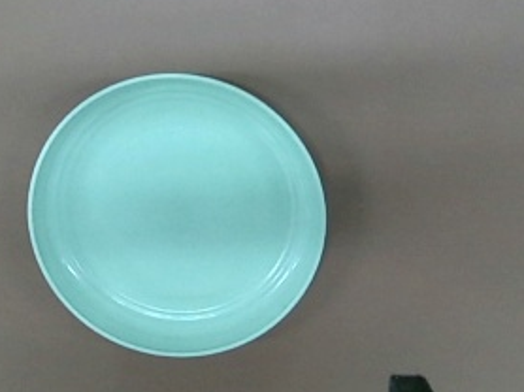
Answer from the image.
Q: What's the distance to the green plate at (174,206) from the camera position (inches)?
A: 19.9
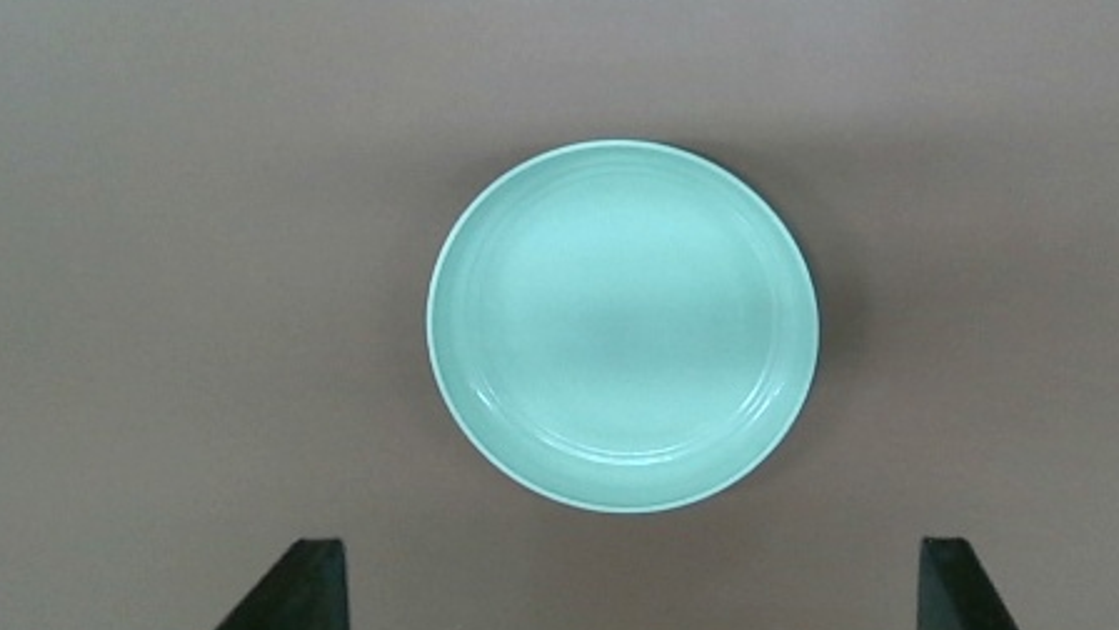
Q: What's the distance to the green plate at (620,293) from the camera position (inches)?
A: 20.0
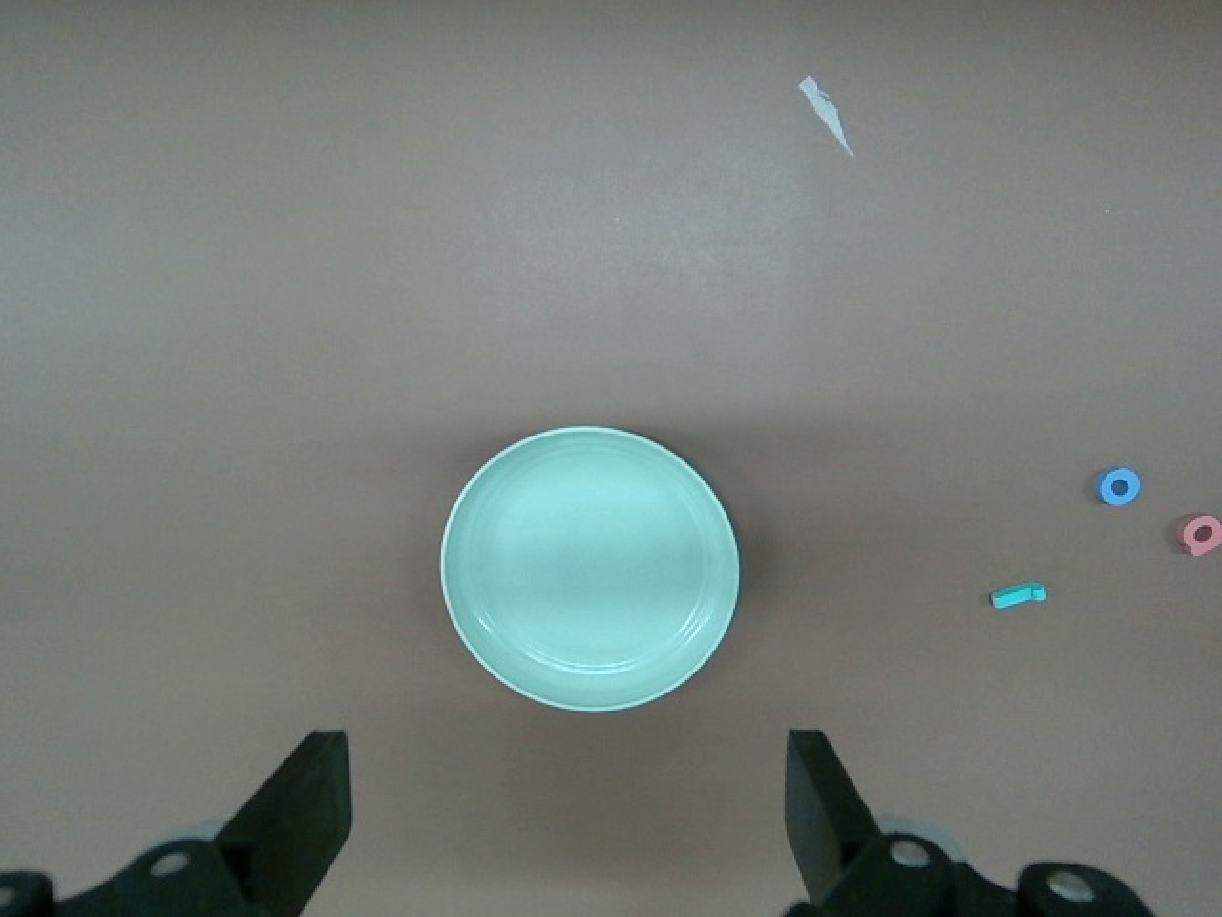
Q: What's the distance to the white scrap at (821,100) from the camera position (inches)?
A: 17.7
